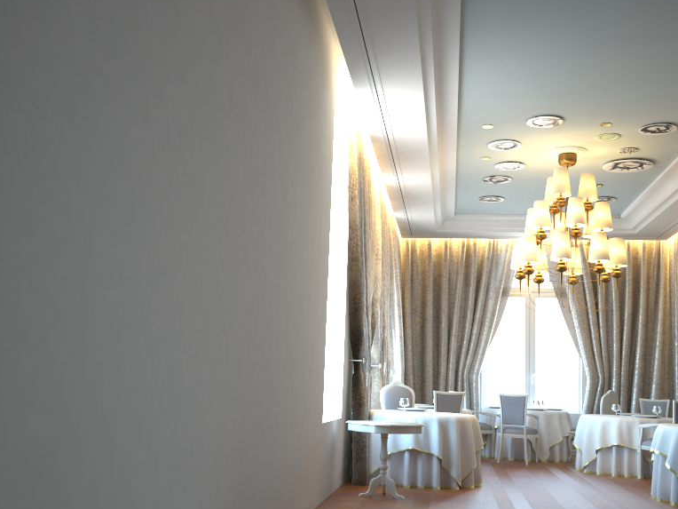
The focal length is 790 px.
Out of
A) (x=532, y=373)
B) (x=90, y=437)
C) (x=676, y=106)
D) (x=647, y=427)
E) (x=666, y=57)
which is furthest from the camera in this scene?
(x=532, y=373)

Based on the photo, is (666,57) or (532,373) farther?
(532,373)

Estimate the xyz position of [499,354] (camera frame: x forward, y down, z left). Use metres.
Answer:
(21.70, 2.77, -4.41)

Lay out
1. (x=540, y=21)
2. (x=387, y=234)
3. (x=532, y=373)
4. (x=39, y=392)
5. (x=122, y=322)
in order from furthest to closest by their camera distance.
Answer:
(x=532, y=373) → (x=387, y=234) → (x=540, y=21) → (x=122, y=322) → (x=39, y=392)

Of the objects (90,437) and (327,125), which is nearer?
(90,437)

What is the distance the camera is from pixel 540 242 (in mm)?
10144

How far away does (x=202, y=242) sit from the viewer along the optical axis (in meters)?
3.84

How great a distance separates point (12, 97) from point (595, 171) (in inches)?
409

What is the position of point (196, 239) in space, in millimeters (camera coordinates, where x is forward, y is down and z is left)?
(3750, -72, 680)

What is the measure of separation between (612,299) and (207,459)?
12.4m

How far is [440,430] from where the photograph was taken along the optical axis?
9.04 meters

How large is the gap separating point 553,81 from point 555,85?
0.13 m

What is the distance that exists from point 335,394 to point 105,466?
6292 mm

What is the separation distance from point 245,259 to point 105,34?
2.07 m

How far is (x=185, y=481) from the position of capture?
142 inches

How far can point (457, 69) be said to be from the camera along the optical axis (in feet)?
25.8

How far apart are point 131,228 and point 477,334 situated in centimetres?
1263

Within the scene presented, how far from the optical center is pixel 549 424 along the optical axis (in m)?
13.2

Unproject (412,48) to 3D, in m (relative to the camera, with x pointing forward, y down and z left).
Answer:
(6.92, -1.78, -0.63)

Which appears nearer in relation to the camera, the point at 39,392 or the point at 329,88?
the point at 39,392

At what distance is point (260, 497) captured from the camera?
507cm

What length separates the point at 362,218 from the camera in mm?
9283

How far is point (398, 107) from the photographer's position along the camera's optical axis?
8.38m
